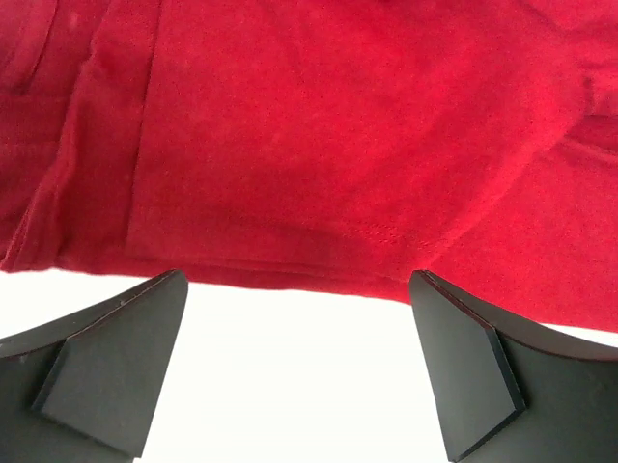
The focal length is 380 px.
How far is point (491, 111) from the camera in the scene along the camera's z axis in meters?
0.197

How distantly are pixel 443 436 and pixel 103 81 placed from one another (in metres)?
0.183

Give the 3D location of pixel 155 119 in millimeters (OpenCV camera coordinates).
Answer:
(-66, -52, 167)

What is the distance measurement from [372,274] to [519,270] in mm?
94

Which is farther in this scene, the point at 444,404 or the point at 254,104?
the point at 254,104

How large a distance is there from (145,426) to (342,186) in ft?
0.435

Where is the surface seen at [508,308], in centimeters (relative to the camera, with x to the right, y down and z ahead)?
(12.3, 4.4, 23.0)

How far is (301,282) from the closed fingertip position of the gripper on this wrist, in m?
0.054

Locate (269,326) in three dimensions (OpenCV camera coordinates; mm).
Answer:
(-20, 49, 209)

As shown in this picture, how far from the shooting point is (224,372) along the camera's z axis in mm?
212

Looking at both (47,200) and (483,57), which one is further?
(483,57)

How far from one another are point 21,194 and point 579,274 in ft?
0.997

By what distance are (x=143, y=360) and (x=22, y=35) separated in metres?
0.134

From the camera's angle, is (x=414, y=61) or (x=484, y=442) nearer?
(x=484, y=442)

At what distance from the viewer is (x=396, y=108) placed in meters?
0.191

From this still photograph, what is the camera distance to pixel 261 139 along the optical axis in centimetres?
18.1

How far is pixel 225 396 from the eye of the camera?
21.6cm

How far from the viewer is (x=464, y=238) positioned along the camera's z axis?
0.214m

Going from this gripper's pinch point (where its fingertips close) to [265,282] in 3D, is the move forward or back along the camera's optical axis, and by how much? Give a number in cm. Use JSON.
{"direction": "forward", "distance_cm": 4.9}

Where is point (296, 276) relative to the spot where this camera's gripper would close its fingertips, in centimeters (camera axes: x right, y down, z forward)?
(0.1, 0.5, 5.2)

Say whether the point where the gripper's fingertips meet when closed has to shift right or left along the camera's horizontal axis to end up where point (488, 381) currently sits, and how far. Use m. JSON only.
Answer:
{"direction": "right", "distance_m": 0.047}

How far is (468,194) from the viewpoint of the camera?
207 millimetres

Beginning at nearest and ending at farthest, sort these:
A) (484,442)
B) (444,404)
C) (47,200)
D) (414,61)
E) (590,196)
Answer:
(484,442)
(444,404)
(47,200)
(414,61)
(590,196)

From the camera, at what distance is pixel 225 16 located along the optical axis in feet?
0.541

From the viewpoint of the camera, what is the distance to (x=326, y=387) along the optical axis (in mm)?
226

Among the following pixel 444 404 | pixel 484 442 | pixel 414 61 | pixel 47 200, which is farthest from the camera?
pixel 414 61

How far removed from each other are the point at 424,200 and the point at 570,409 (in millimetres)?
153
